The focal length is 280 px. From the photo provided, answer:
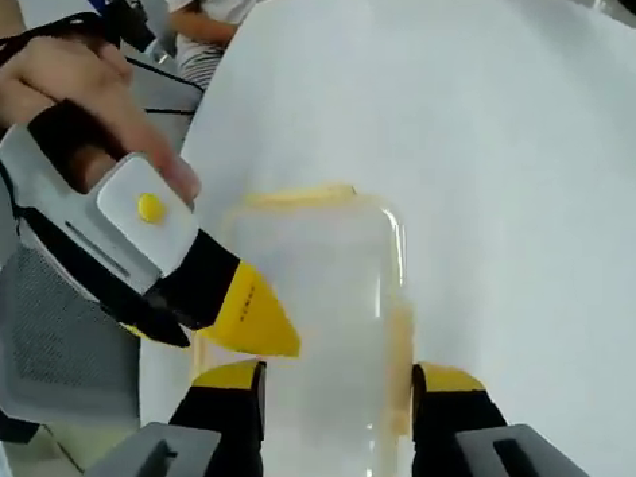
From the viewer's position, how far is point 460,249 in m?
0.186

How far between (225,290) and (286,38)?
0.393 metres

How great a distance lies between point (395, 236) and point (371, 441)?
15.1 cm

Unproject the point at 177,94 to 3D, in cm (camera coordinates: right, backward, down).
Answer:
(-19.3, -32.0, -19.4)

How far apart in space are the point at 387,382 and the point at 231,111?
1.040 ft

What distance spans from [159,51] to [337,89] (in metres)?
0.910

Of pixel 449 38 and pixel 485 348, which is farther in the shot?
pixel 449 38

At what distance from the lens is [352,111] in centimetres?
24.9

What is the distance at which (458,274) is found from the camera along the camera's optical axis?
0.596 ft

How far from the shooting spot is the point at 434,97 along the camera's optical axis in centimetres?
23.1

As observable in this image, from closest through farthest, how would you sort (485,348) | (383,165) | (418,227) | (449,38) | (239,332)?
(239,332), (485,348), (418,227), (383,165), (449,38)

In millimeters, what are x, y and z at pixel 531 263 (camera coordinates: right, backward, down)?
(156, -167, 18)

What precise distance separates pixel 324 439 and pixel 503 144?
0.277m

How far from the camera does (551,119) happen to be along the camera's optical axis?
191 mm

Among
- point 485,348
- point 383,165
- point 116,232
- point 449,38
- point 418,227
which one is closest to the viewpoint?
point 116,232

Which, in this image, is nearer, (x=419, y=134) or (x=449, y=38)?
(x=419, y=134)

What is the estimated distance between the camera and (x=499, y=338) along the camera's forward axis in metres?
0.159

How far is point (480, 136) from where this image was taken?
207 mm

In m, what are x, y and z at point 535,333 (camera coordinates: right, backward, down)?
(0.153, -0.151, 0.067)

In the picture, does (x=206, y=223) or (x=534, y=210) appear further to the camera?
(x=206, y=223)

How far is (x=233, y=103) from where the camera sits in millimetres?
307

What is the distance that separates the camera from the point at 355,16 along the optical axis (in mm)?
310

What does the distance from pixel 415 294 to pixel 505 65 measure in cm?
27.2
